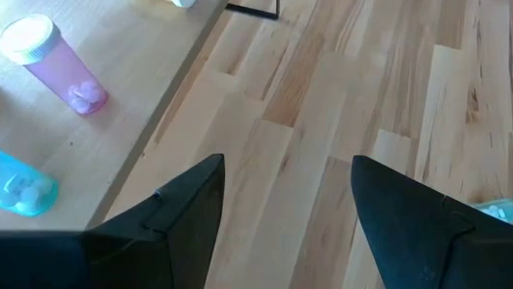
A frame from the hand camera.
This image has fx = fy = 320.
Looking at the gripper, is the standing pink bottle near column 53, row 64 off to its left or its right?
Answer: Left.
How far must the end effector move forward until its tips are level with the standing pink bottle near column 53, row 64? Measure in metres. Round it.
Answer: The standing pink bottle near column 53, row 64 is 0.06 m ahead.
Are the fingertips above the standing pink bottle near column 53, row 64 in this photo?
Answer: No.
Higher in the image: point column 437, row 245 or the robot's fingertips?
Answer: The robot's fingertips are higher in the image.
